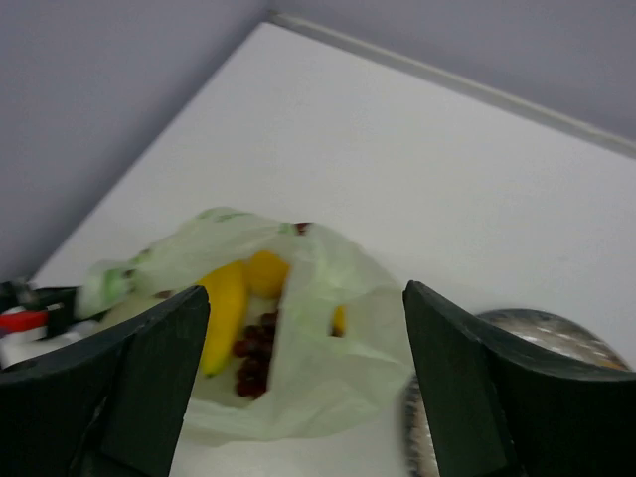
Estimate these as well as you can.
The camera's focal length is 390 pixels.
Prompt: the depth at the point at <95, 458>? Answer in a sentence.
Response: The distance between the lens and the point at <95, 458> is 2.9 inches.

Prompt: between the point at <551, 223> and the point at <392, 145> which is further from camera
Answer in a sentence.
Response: Comparing the point at <551, 223> with the point at <392, 145>, the object at greater depth is the point at <392, 145>.

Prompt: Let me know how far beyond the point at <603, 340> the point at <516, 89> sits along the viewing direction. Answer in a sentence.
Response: Along the depth axis, the point at <516, 89> lies beyond the point at <603, 340> by 6.6 inches.

